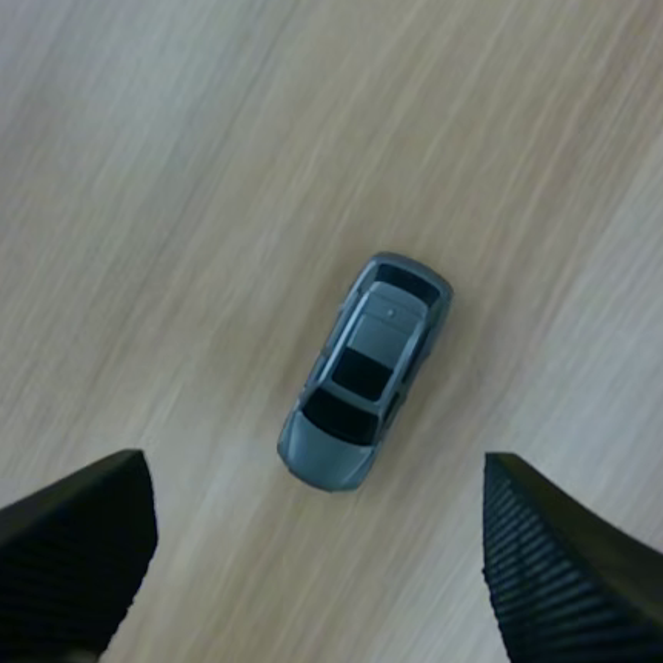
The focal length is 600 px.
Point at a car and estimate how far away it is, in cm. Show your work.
Position in the image: (393, 313)
Endpoints: (308, 483), (418, 263)
Apparent size = √((418 - 308)² + (483 - 263)²) = 246 px
Real size ≈ 6.7 cm
Distance from the camera = focal length · real size / apparent size = 600 · 6.7 / 246 = 16.3 cm
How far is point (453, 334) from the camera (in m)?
0.174
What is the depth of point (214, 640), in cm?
18.7
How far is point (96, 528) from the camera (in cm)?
9.4
